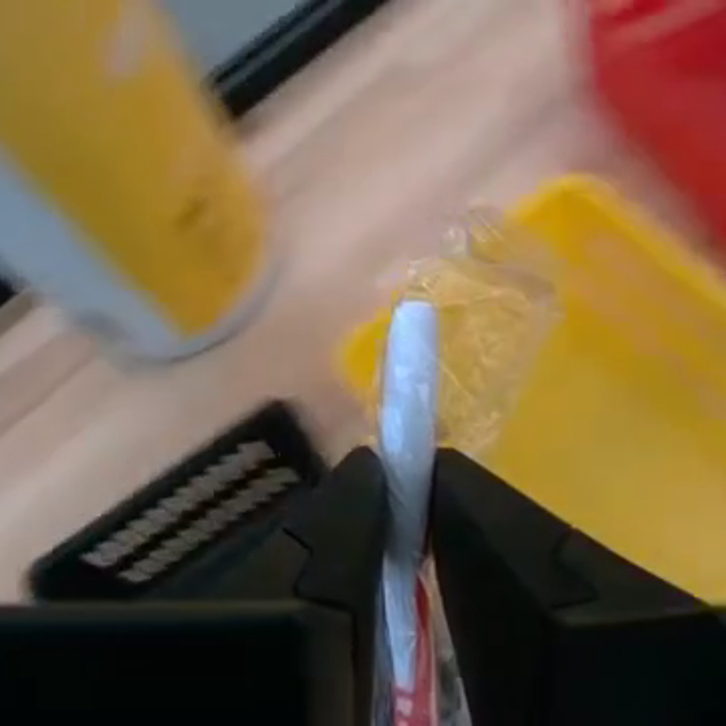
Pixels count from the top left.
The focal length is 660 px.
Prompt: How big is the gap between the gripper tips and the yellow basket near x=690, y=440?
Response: The fingertips are 18.2 cm from the yellow basket.

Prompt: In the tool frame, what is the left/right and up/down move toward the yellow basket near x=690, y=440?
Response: It's 11.9 cm right and 5.4 cm down in the gripper's frame.

